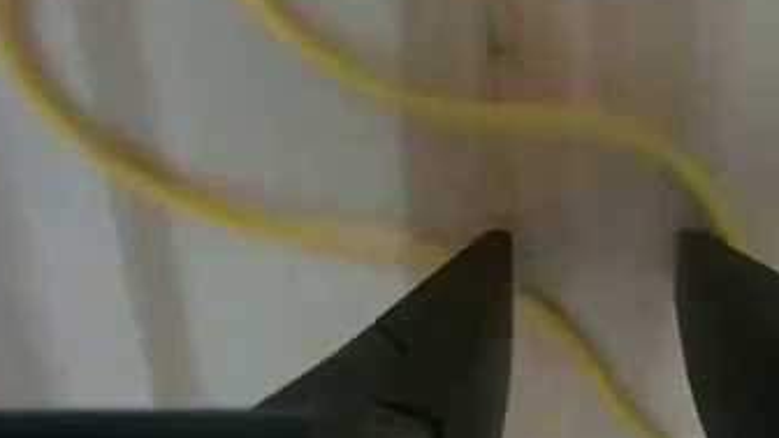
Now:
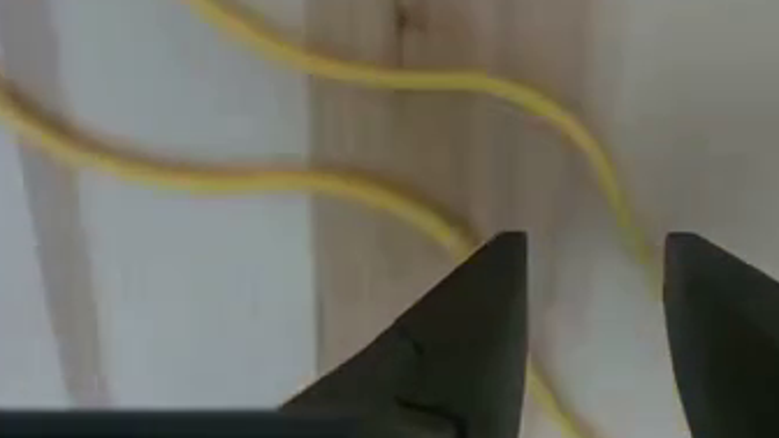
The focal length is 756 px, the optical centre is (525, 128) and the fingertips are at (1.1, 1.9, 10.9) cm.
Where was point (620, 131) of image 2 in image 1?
[720, 159]
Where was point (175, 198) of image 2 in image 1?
[268, 242]
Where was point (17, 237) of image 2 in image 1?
[111, 279]
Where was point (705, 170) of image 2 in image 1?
out of view
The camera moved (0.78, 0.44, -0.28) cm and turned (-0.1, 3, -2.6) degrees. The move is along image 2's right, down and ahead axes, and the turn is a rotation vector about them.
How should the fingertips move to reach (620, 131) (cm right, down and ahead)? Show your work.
Match in image 1: (720, 159)
Lens distortion: small
Corrected for the turn = (720, 159) rotated by (0.1, -3, 2.6) degrees = (677, 165)
Shift in x = 677 - 620 = 57 px
Pixels from centre = 677 - 525 = 152 px
Depth = (focal length * move right - pixels from centre * move ahead) / shift = (756 * 0.78 - 152 * (-0.28)) / 57 = (589.68 - (-42.56)) / 57 = 632.24 / 57 = 11.1 cm
Right of the camera = (x - centre x) * depth / focal length = (620 - 525) * 11.1 / 756 = 1.4 cm
Down from the camera = (y - centre y) * depth / focal length = (131 - 128) * 11.1 / 756 = 0.0 cm
From the fingertips = (right, down, depth) - fingertips = (1.4, 0.0, 11.1) - (1.1, 1.9, 10.9) = (0.3, -1.9, 0.2) cm
Between the fingers? maybe
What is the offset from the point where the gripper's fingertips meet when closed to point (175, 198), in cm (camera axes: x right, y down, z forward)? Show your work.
Match in image 1: (268, 242)
Lens distortion: small
Corrected for the turn = (268, 242) rotated by (0.1, -3, 2.6) degrees = (218, 230)
Shift in x = 218 - 175 = 43 px
Pixels from centre = 218 - 525 = -307 px
Depth = (focal length * move right - pixels from centre * move ahead) / shift = (756 * 0.78 - (-307) * (-0.28)) / 43 = (589.68 - 85.96) / 43 = 503.72 / 43 = 11.7 cm
Right of the camera = (x - centre x) * depth / focal length = (175 - 525) * 11.7 / 756 = -5.4 cm
Down from the camera = (y - centre y) * depth / focal length = (198 - 128) * 11.7 / 756 = 1.1 cm
From the fingertips = (right, down, depth) - fingertips = (-5.4, 1.1, 11.7) - (1.1, 1.9, 10.9) = (-6.5, -0.8, 0.8) cm
Between the fingers? no
